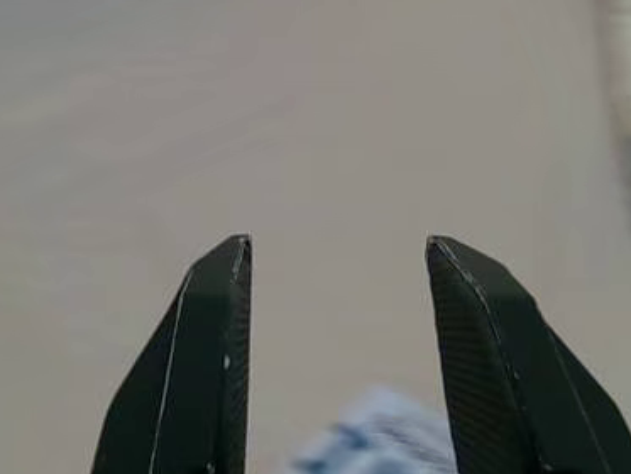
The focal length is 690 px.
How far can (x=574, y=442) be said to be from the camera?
0.072m

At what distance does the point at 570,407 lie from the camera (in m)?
0.076

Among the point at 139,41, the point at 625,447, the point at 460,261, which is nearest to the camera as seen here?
the point at 625,447

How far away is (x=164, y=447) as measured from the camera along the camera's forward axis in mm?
69

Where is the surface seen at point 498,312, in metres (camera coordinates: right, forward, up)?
(0.022, 0.086, -0.009)

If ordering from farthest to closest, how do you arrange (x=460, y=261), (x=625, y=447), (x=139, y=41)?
(x=139, y=41)
(x=460, y=261)
(x=625, y=447)

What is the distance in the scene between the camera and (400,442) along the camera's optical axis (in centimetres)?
40.8

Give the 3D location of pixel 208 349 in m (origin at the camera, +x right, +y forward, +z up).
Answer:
(-0.012, 0.080, -0.013)

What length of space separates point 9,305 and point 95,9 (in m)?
0.445

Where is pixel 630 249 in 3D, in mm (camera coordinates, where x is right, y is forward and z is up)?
(230, 514, -8)

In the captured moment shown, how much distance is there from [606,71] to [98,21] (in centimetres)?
56.5

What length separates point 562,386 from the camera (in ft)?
0.255

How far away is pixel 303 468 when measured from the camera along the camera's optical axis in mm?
407

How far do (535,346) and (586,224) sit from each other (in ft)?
1.601

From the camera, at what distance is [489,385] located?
8.2 cm

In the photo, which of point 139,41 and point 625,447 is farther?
point 139,41

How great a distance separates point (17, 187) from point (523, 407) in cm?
59.2

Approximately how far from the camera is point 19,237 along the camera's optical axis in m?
0.550

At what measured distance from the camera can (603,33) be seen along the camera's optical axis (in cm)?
72.4

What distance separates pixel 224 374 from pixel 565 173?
0.546 metres
